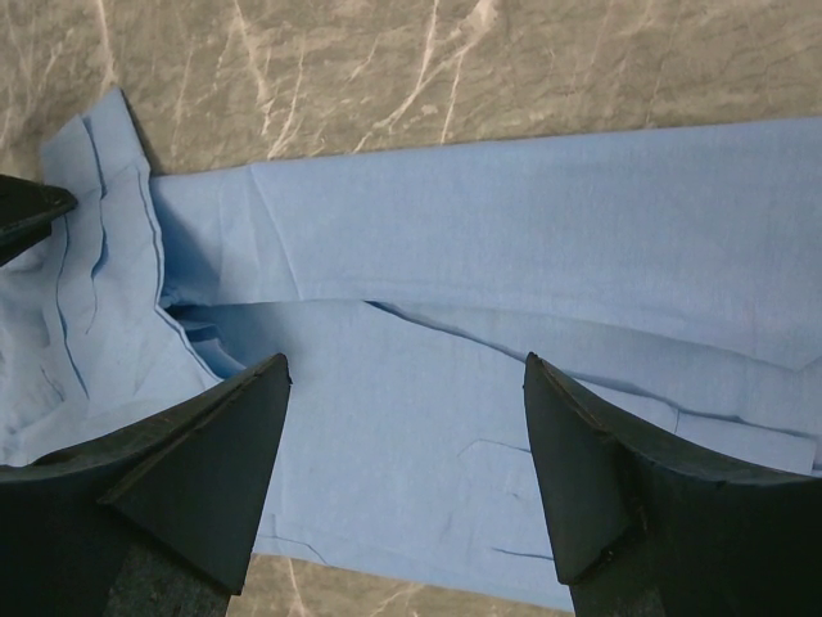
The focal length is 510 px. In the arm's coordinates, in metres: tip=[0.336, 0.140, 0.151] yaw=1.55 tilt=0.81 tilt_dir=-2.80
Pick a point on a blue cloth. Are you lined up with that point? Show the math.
Blue cloth: pixel (649, 260)
Going straight down, the gripper lands at: (503, 308)
Error right in the image ~ 0.071 m
Error up in the image ~ 0.026 m
Image right, in the arm's axes = (cos(yaw), sin(yaw)) = (cos(1.55), sin(1.55)) = (0.021, 1.000)
Image up, in the arm's axes = (-sin(yaw), cos(yaw)) = (-1.000, 0.021)
Move = error right * image right + error up * image up = 0.071 * (0.021, 1.000) + 0.026 * (-1.000, 0.021) = (-0.025, 0.072) m
Target = tip + move = (0.336, 0.140) + (-0.025, 0.072) = (0.311, 0.212) m
Distance to move = sqrt((-0.025)**2 + 0.072**2) = 0.076 m
Lined up (within 0.02 m)? 0.076 >= 0.02, so no
